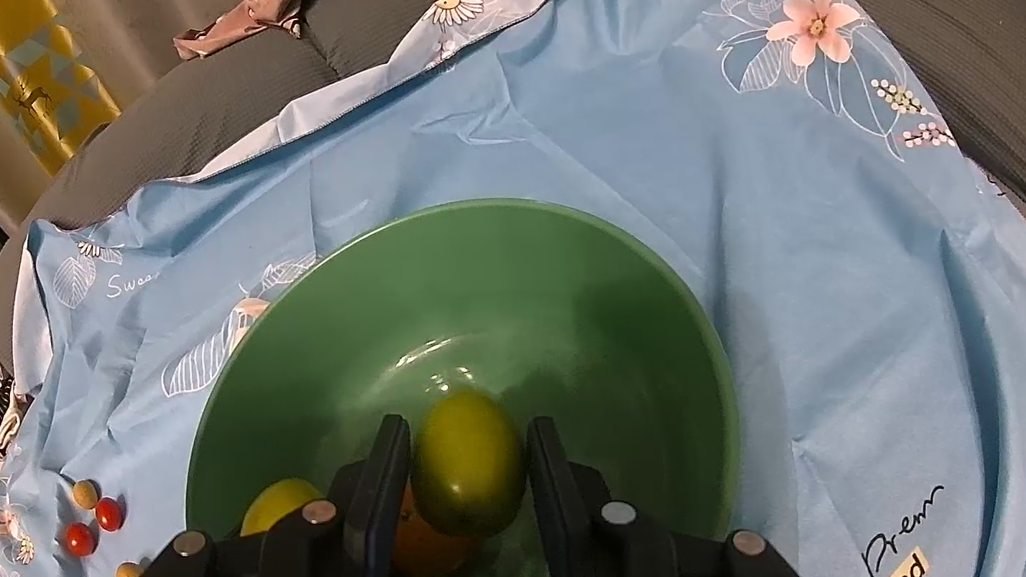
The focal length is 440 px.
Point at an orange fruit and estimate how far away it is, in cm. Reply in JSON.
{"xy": [424, 553], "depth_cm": 13.1}
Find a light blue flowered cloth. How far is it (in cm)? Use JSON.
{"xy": [655, 73], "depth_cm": 37.2}
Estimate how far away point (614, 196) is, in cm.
27.6
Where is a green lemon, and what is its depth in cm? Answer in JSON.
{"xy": [468, 478], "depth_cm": 9.7}
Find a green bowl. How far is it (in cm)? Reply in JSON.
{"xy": [539, 307], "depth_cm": 20.2}
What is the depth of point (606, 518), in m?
0.075
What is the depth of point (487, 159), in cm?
34.2
